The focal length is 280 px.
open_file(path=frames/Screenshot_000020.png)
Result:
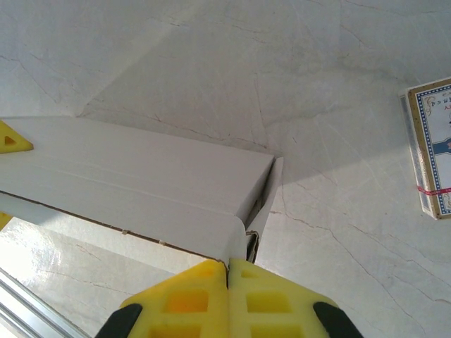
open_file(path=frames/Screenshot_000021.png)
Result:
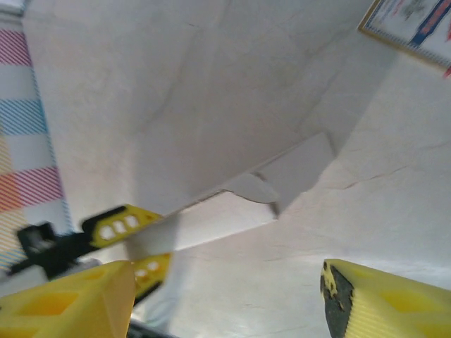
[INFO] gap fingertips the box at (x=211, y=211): 3.0 inches
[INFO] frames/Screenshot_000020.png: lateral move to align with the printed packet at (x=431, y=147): 5.2 inches right
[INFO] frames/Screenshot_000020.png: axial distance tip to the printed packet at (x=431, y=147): 3.8 inches
